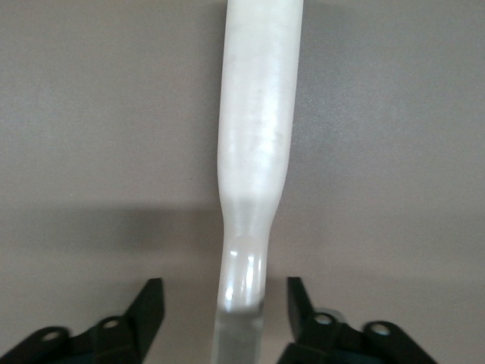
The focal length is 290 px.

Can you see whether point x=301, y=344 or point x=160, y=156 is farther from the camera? point x=160, y=156
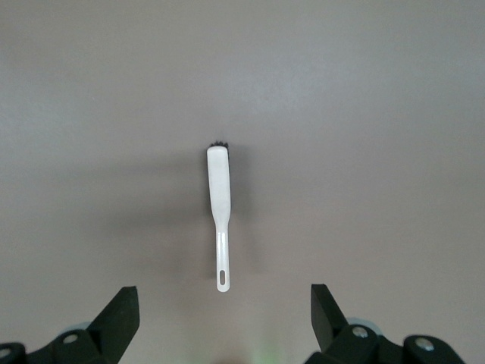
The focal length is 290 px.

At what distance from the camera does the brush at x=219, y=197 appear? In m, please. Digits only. 0.571
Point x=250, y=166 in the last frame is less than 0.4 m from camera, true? No
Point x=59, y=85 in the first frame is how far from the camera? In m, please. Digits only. 0.186
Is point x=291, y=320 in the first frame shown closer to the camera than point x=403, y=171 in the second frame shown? Yes
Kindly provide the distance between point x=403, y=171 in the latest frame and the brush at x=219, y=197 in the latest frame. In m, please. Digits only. 0.380
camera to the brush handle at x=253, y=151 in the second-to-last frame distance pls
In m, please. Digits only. 0.157
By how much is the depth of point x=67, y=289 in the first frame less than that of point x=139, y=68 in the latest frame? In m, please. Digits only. 0.356
